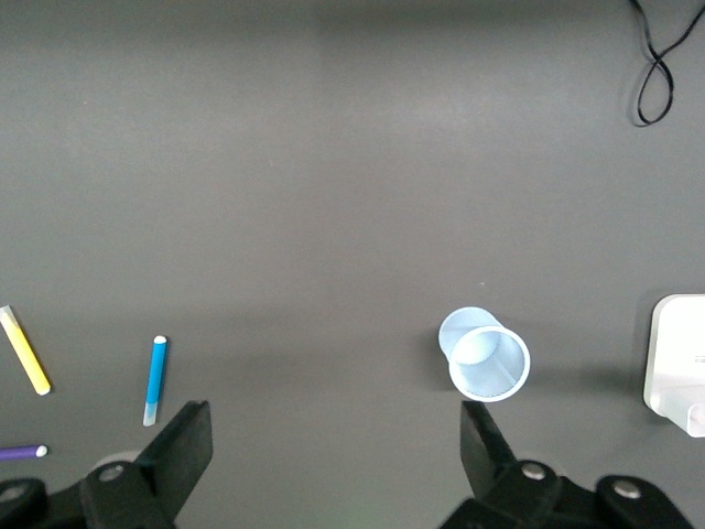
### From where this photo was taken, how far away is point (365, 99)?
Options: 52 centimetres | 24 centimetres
52 centimetres

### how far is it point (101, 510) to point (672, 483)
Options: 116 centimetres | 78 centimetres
78 centimetres

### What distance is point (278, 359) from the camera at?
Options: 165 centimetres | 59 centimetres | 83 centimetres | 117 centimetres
59 centimetres

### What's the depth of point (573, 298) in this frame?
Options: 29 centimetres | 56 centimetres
56 centimetres

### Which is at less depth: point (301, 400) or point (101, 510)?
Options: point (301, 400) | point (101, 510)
point (101, 510)

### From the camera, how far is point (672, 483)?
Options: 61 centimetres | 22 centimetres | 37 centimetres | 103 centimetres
61 centimetres

